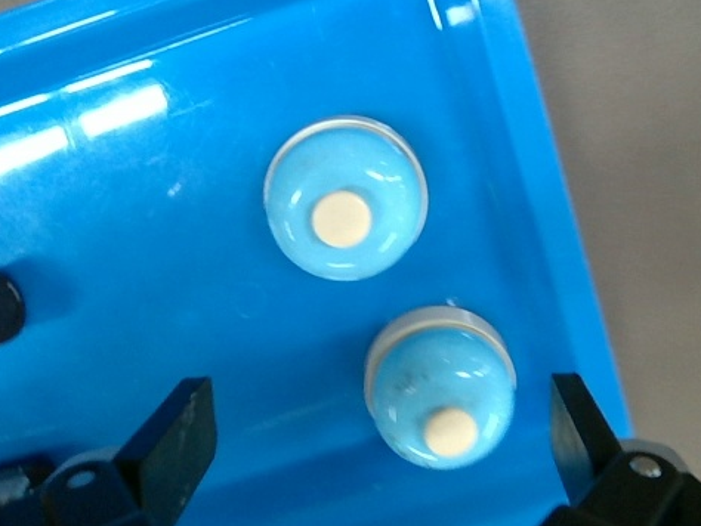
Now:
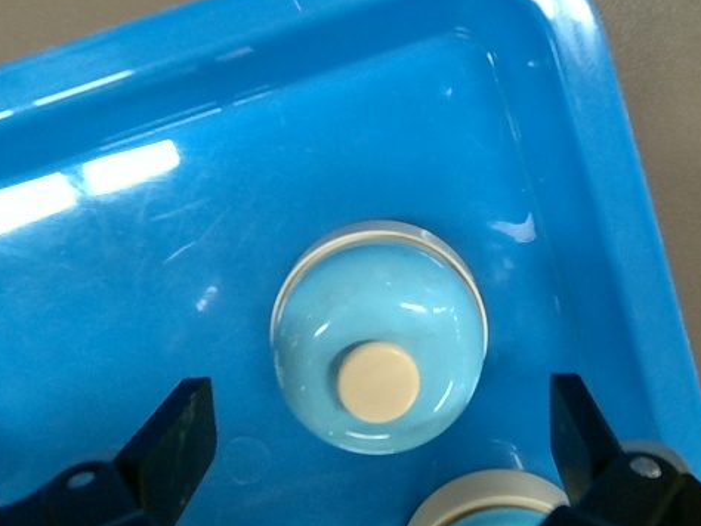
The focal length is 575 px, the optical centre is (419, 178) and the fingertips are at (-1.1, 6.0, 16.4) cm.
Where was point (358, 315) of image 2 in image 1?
[327, 174]
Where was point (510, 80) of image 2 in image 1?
[443, 9]
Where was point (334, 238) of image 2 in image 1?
[311, 125]
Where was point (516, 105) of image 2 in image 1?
[448, 29]
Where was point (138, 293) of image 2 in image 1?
[163, 171]
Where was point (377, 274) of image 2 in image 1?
[342, 147]
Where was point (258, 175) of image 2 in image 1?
[249, 81]
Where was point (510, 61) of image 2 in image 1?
out of view
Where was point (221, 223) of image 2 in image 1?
[225, 117]
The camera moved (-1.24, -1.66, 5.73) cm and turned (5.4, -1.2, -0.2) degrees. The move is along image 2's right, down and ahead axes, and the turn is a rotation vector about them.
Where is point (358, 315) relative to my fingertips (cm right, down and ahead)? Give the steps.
In image 1: (327, 174)
Lens distortion: small
Corrected for the turn = (327, 174) rotated by (-5.4, 1.2, 0.2) degrees = (339, 228)
Disparity in y = 228 − 315 = -87 px
Pixels from centre = 228 − 178 = 50 px
Depth = (focal length × move down − pixels from centre × move ahead) ÷ disparity = (575 × (-1.66) − 50 × 5.73) ÷ (-87) = (-954.5 − 286.5) ÷ (-87) = -1241 ÷ (-87) = 14.3 cm
Right of the camera = (x − centre x) × depth ÷ focal length = (358 − 419) × 14.3 ÷ 575 = -1.5 cm
Down from the camera = (y − centre y) × depth ÷ focal length = (315 − 178) × 14.3 ÷ 575 = 3.4 cm
Offset = (right, down, depth) − fingertips = (-1.5, 3.4, 14.3) − (-1.1, 6.0, 16.4) = (-0.4, -2.6, -2.1) cm
Is that point where the fingertips would close? no
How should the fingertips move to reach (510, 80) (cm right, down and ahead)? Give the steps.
In image 1: (443, 9)
Lens distortion: small
Corrected for the turn = (443, 9) rotated by (-5.4, 1.2, 0.2) degrees = (455, 66)
Disparity in x = 455 − 510 = -55 px
Pixels from centre = 455 − 419 = 36 px
Depth = (focal length × move right − pixels from centre × move ahead) ÷ disparity = (575 × (-1.24) − 36 × 5.73) ÷ (-55) = (-713 − 206.28) ÷ (-55) = -919.28 ÷ (-55) = 16.7 cm
Right of the camera = (x − centre x) × depth ÷ focal length = (510 − 419) × 16.7 ÷ 575 = 2.6 cm
Down from the camera = (y − centre y) × depth ÷ focal length = (80 − 178) × 16.7 ÷ 575 = -2.8 cm
Offset = (right, down, depth) − fingertips = (2.6, -2.8, 16.7) − (-1.1, 6.0, 16.4) = (3.7, -8.8, 0.3) cm
Is that point where the fingertips would close? no
